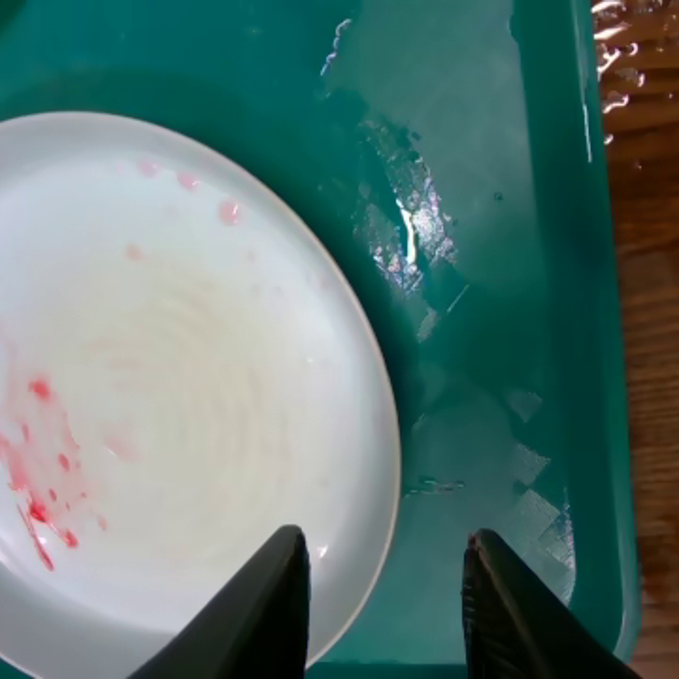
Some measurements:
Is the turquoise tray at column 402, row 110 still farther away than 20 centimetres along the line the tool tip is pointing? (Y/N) N
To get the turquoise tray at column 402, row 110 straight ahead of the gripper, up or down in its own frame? up
